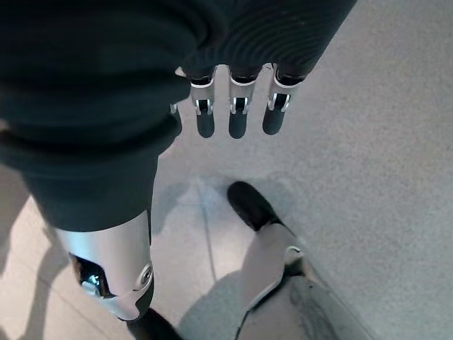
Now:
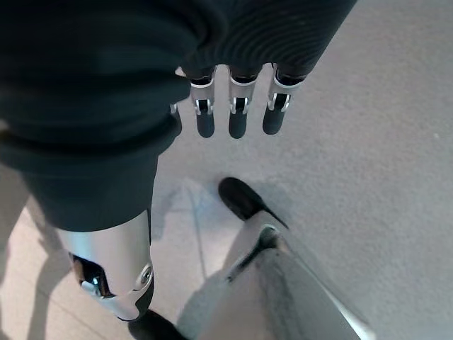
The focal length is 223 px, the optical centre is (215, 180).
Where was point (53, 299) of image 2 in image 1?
[53, 288]
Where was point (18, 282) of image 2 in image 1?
[20, 269]
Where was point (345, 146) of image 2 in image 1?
[363, 160]
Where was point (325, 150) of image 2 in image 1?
[343, 162]
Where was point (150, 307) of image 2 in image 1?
[150, 307]
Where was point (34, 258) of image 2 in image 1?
[37, 245]
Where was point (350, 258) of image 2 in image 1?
[359, 276]
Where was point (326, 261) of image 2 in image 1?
[333, 277]
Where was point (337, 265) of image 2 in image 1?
[345, 282]
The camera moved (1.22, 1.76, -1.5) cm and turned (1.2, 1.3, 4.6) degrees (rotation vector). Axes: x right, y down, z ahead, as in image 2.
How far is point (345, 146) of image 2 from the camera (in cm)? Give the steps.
Same point in image 1: (363, 160)
Lens distortion: small
With the camera's turn undone = (363, 160) rotated by (-1.2, -1.3, -4.6) degrees = (354, 154)
Shift in x = 354 - 345 = 9 px, too small to triangulate
Estimated depth ~ 50.4 cm
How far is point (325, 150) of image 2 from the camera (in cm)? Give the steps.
Same point in image 1: (343, 162)
Lens distortion: small
With the camera's turn undone = (343, 162) rotated by (-1.2, -1.3, -4.6) degrees = (334, 157)
Shift in x = 334 - 325 = 9 px, too small to triangulate
Estimated depth ~ 51.1 cm
